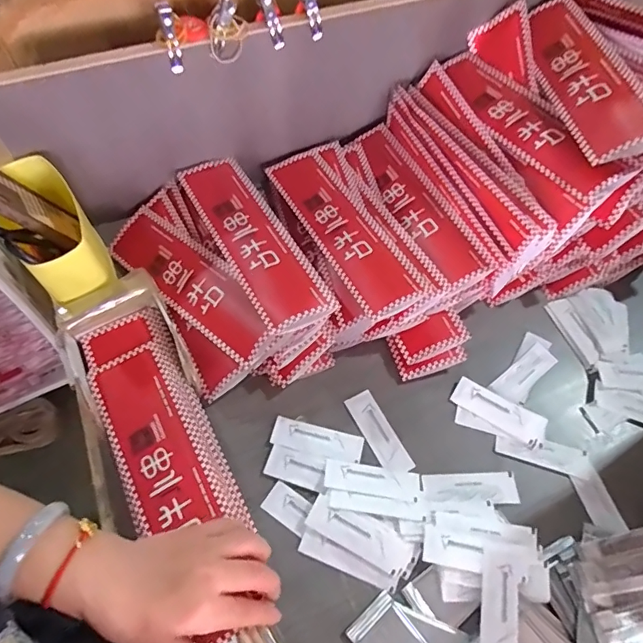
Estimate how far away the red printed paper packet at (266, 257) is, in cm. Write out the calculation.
Edge pixels: (207, 161), (308, 325)
Real size ≈ 21.4 cm
Size in the image = sqrt((308 - 207)^2 + (325 - 161)^2) = 193 px
Focal length ≈ 460 px
Depth = focal length * real size / size in the image = 460 * 21.4 / 193 = 51.0 cm
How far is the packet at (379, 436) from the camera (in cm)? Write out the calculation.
Edge pixels: (355, 395), (403, 472)
Real size ≈ 9.4 cm
Size in the image = sqrt((403 - 355)^2 + (472 - 395)^2) = 91 px
Depth = focal length * real size / size in the image = 460 * 9.4 / 91 = 47.5 cm
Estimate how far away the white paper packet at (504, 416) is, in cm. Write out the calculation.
Edge pixels: (453, 389), (544, 436)
Real size ≈ 10.8 cm
Size in the image = sqrt((544 - 453)^2 + (436 - 389)^2) = 102 px
Depth = focal length * real size / size in the image = 460 * 10.8 / 102 = 48.7 cm
